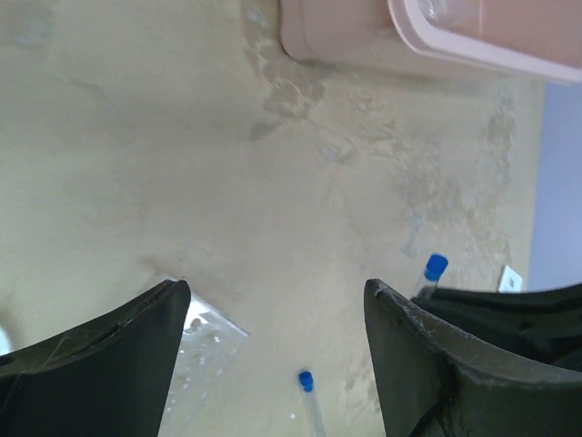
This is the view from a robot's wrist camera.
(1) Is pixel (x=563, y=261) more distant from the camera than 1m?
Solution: no
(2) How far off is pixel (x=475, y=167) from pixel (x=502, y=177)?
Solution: approximately 0.09m
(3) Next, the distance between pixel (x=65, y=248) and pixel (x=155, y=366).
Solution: approximately 0.17m
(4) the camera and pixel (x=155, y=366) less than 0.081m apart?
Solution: no
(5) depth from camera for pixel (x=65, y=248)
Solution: approximately 0.25m
